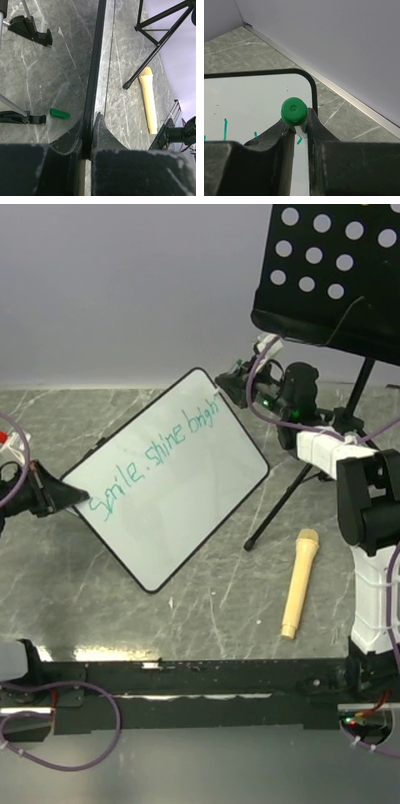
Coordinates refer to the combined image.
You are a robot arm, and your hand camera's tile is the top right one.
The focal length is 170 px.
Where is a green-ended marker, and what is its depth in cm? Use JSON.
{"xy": [294, 111], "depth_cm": 9.2}
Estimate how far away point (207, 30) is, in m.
0.644
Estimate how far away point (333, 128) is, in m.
0.353
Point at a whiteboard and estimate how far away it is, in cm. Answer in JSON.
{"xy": [230, 96], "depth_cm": 19.8}
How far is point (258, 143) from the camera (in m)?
0.075
